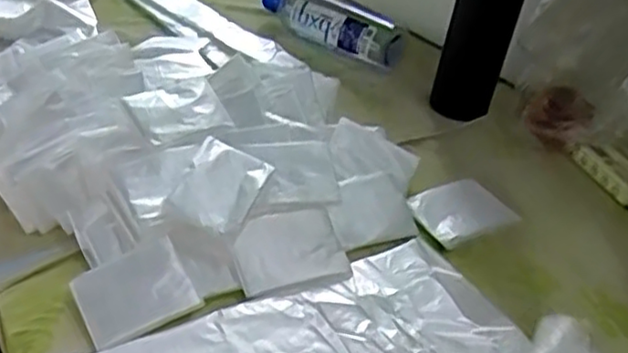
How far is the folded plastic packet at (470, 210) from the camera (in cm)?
60.9
